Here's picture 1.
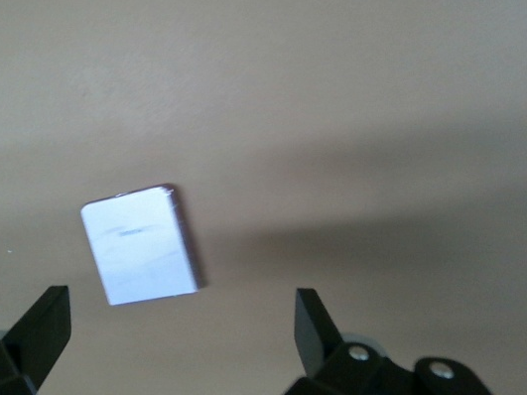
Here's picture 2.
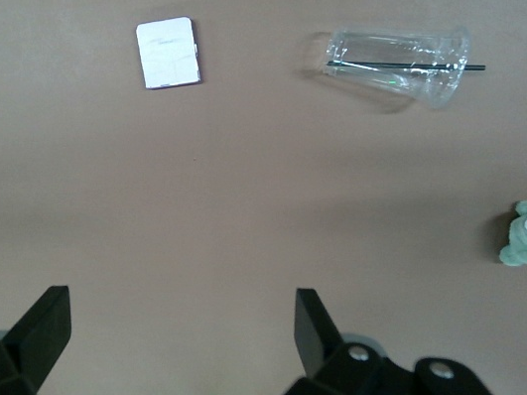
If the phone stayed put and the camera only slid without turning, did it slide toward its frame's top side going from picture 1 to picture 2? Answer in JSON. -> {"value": "no"}
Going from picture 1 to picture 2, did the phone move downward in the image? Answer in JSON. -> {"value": "no"}
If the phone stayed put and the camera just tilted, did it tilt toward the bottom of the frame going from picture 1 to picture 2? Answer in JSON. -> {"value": "yes"}
